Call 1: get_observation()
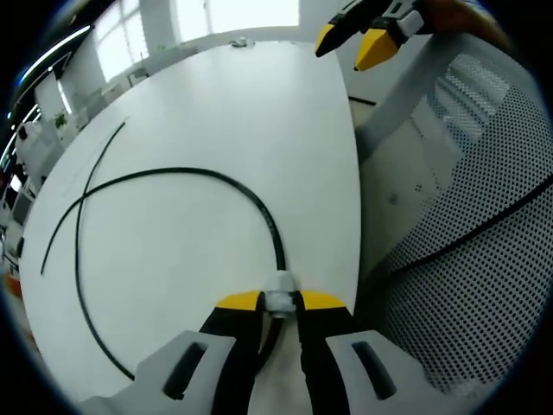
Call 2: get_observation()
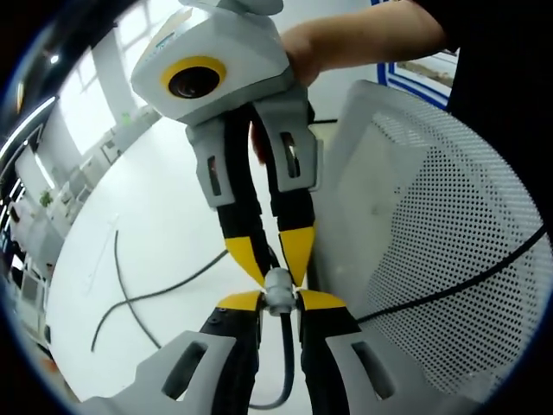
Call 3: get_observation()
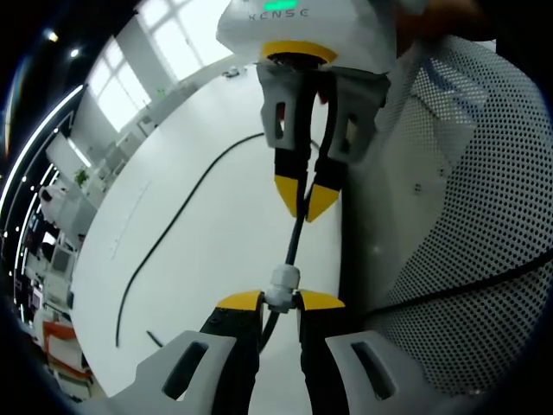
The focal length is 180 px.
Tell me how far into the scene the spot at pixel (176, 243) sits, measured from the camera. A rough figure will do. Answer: 293 millimeters
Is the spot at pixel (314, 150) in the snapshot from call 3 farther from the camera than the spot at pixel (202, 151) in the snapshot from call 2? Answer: yes
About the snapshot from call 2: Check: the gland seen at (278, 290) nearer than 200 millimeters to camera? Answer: yes
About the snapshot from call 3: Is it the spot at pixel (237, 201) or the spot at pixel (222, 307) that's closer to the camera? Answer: the spot at pixel (222, 307)
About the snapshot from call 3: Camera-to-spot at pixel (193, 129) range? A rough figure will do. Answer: 614 millimeters
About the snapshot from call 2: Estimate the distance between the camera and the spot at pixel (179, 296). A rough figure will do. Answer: 249 millimeters
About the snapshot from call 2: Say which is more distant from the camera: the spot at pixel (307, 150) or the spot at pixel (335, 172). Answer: the spot at pixel (335, 172)
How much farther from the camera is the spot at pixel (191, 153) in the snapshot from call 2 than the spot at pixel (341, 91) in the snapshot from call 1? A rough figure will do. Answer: 249 millimeters
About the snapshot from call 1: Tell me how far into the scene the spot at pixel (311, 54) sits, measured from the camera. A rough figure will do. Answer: 633 millimeters
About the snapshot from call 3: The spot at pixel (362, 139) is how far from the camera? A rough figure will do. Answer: 100 millimeters
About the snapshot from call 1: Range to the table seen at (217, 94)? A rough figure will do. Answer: 322 millimeters
